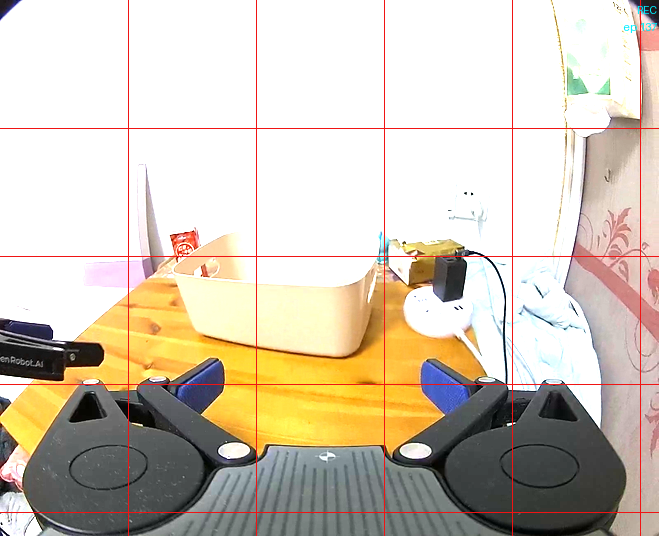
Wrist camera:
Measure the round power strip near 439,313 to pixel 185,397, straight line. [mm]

411mm

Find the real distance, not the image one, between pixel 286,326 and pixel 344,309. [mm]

82mm

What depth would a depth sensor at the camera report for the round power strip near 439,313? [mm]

442mm

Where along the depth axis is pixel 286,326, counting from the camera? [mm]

391mm

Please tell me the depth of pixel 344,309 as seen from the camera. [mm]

362mm

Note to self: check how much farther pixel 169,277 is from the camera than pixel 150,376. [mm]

306mm

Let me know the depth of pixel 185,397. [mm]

92mm

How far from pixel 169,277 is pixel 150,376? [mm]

369mm

